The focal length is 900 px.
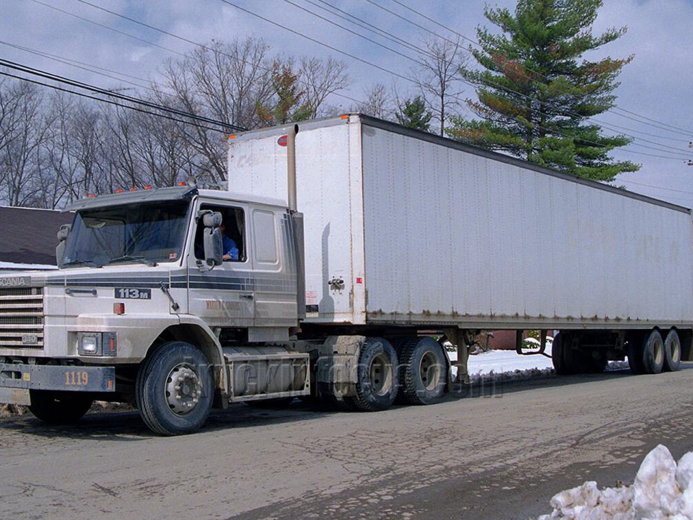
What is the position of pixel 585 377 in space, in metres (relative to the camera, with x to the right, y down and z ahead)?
(5.57, 2.73, 20.96)

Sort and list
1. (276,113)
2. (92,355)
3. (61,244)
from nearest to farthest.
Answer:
(92,355) < (61,244) < (276,113)

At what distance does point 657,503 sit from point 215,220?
260 inches

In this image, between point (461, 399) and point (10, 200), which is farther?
point (10, 200)

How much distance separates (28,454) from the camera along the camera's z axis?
9283 millimetres

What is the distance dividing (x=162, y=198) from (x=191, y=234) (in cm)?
59

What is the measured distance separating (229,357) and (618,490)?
20.1 ft

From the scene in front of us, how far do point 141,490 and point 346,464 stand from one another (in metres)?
2.06

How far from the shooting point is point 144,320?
10.4 meters

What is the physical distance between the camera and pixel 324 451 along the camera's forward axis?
30.8 feet

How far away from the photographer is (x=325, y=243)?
13.1m

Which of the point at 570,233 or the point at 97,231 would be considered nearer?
the point at 97,231

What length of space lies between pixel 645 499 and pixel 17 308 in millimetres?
7484

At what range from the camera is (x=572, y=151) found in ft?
134

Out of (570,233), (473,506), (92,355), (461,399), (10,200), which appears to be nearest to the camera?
(473,506)

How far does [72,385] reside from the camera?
32.8 ft

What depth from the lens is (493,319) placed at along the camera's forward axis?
1575 cm

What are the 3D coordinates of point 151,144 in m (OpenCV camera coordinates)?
(-9.42, -5.56, 43.34)

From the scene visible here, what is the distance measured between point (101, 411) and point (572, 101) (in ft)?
108

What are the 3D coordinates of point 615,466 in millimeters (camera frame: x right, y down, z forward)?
(2560, 1963, 8557)

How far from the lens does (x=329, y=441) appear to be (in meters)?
10.1

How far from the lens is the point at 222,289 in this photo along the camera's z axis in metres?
11.5

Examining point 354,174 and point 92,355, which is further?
point 354,174
